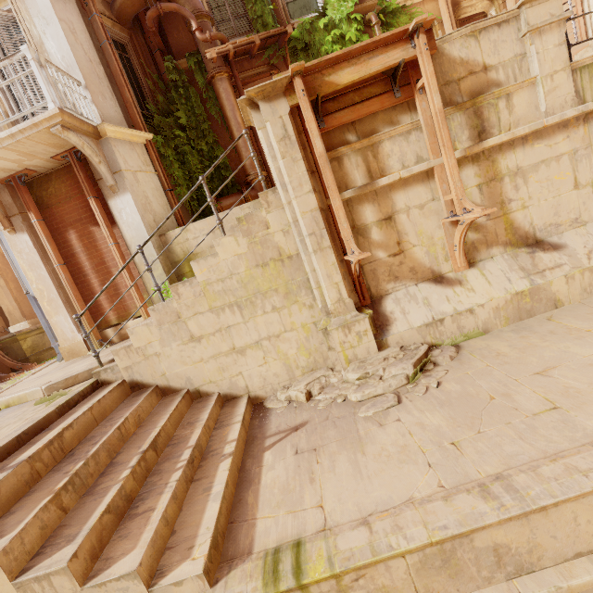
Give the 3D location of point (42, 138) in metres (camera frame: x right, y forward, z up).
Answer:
(-4.92, 5.73, 3.06)

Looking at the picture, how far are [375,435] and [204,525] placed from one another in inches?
78.7

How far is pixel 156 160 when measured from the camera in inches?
291

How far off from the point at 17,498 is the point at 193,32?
9799 mm

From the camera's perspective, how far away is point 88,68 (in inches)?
259

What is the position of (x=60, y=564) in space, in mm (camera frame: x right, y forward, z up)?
(-1847, 2322, -2101)

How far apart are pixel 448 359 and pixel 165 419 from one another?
4225 millimetres

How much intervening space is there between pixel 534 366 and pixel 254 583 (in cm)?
380

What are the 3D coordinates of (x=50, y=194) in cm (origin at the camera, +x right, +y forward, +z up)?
(-594, 716, 247)

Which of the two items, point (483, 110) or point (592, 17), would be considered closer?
point (483, 110)

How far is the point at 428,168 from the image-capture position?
4.64 meters

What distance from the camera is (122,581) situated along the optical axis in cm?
235

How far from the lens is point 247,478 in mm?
3523

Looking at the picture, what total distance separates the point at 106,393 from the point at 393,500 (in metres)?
4.29

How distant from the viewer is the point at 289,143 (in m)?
4.29

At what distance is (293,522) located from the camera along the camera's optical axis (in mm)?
2764

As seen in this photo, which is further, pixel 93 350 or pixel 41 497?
pixel 93 350

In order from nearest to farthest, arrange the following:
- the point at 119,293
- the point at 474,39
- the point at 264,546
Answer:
the point at 264,546 → the point at 474,39 → the point at 119,293

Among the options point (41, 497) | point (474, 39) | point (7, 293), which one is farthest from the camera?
point (7, 293)

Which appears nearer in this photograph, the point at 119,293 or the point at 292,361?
the point at 292,361

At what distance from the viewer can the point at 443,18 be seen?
363 inches

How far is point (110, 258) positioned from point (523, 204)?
28.8ft

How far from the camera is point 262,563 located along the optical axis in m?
2.45
